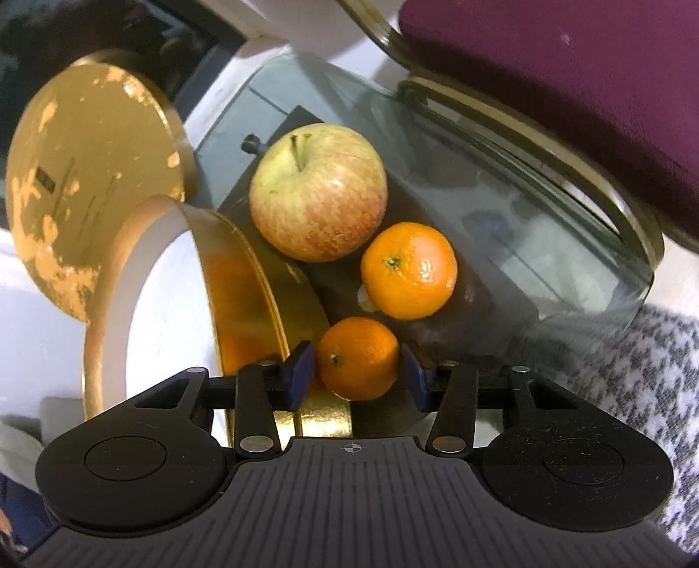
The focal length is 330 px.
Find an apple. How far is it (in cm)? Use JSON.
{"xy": [319, 194], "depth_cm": 14.6}
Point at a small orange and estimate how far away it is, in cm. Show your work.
Location: (409, 265)
Endpoints: (391, 226), (427, 315)
Span in pixels = √((427 - 391)² + (315 - 226)²) = 96 px
Physical span ≈ 4.5 cm
Distance = focal length × physical span / span in pixels = 330 × 4.5 / 96 = 15.5 cm
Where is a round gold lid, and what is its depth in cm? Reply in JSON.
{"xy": [98, 143], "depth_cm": 26.2}
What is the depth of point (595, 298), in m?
0.145
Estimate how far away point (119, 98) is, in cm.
24.5
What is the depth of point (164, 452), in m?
0.050
